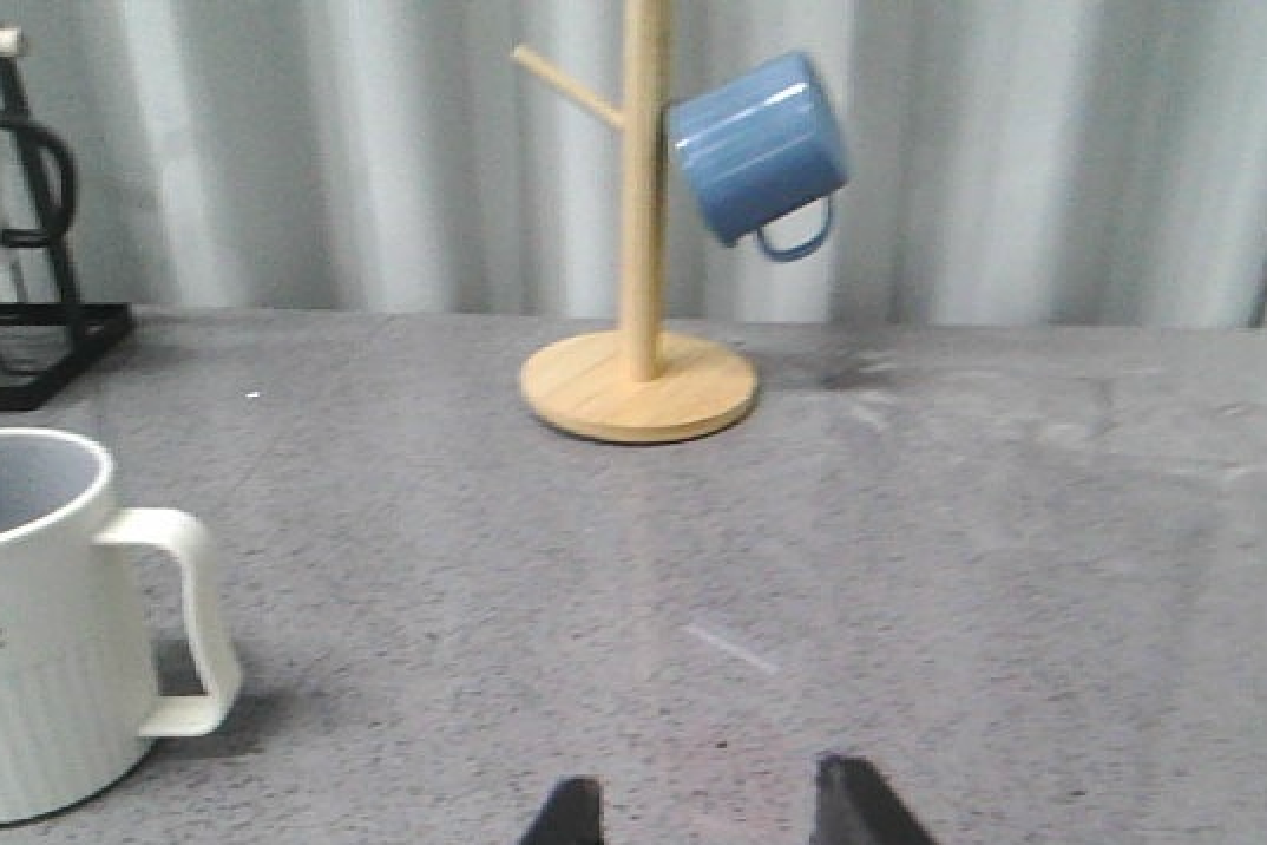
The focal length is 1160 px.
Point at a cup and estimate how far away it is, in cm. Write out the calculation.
Location: (36, 626)
Opposite edges: (97, 442), (97, 794)
Size in pixels = 794 - 442 = 352 px
True size ≈ 10.7 cm
Depth = focal length × true size / size in pixels = 1160 × 10.7 / 352 = 35.3 cm
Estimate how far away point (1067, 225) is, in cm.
72.5
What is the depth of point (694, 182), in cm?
53.4
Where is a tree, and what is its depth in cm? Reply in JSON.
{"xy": [642, 237], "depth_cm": 57.6}
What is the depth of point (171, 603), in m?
0.454
